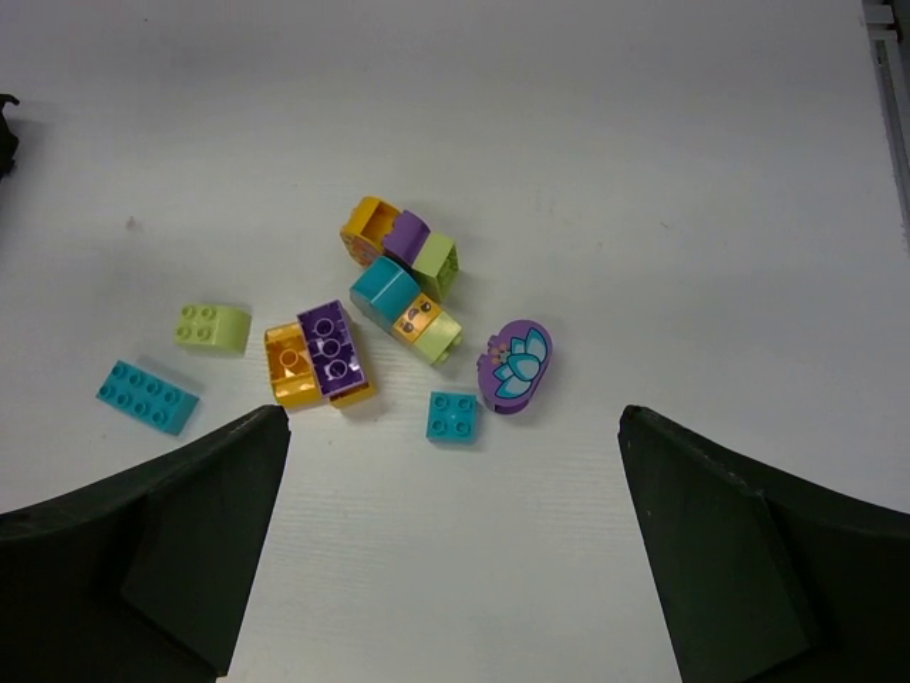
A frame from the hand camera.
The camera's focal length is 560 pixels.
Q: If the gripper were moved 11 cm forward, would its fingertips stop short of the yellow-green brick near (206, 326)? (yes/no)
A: yes
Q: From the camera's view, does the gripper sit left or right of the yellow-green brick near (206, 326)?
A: right
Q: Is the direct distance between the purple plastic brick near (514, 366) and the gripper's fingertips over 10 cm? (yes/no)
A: yes
